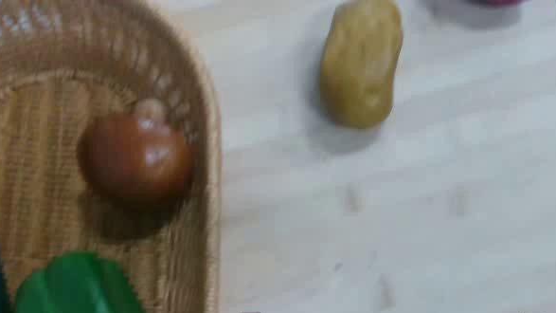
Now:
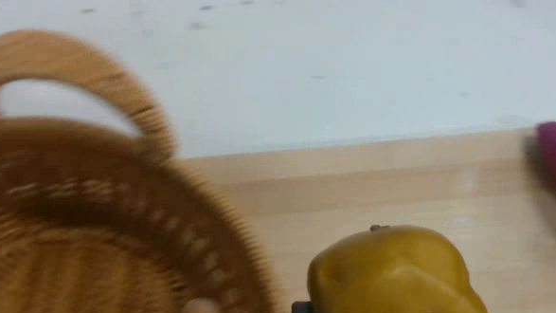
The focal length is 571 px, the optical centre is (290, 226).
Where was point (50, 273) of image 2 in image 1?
[30, 113]
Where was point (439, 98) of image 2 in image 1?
out of view
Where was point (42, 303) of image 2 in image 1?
[28, 135]
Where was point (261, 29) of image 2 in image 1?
out of view
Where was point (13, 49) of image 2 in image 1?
out of view
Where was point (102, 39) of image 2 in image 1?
out of view
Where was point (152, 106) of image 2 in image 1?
out of view
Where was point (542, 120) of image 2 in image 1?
out of view
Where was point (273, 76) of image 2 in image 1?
out of view
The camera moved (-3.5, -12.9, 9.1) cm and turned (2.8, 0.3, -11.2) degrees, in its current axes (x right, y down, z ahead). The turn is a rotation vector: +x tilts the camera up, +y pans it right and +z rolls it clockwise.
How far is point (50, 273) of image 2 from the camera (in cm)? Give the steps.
In image 1: (30, 113)
Lens distortion: small
With the camera's turn undone = (30, 113) rotated by (-2.8, -0.3, 11.2) degrees = (53, 93)
Disparity in y = 93 - 273 = -180 px
Pixels from centre = 93 - 226 = -133 px
Depth = (focal length * move down - pixels from centre * move ahead) / disparity = (571 * (-12.9) - (-133) * 9.1) / (-180) = (-7365.9 - (-1210.3)) / (-180) = -6155.6 / (-180) = 34.2 cm
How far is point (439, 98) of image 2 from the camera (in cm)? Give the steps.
In image 1: out of view, so can't triangulate
Estimated depth: about 38.9 cm
